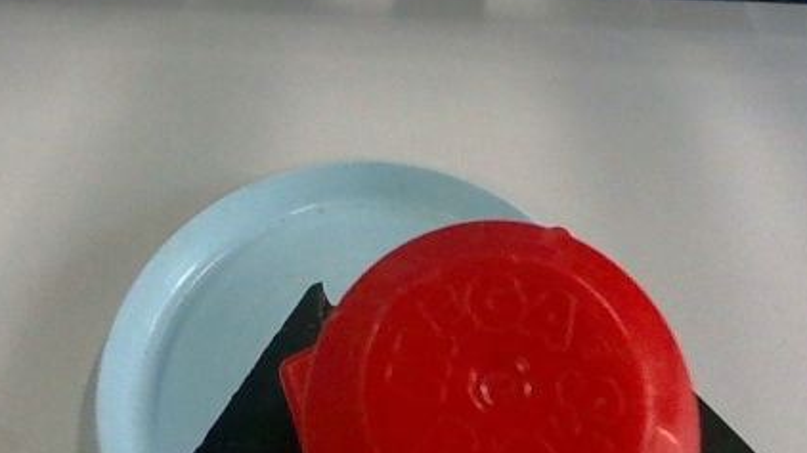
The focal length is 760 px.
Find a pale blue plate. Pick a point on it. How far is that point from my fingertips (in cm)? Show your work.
Where the fingertips would meet: pixel (457, 310), depth ≈ 10.1 cm
Pale blue plate: pixel (222, 314), depth ≈ 29.8 cm
Forward = object depth - fingertip depth = 29.8 - 10.1 = 19.7 cm
Right of the fingertips ≈ -7.4 cm
Down from the fingertips ≈ 4.6 cm
Straight-line distance = √(forward² + right² + down²) = √(19.7² + (-7.4)² + 4.6²) = 21.5 cm
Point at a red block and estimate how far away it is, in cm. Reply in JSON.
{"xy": [503, 409], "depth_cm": 6.1}
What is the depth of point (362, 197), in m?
0.337
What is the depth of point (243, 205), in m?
0.325
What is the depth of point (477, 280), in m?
0.067
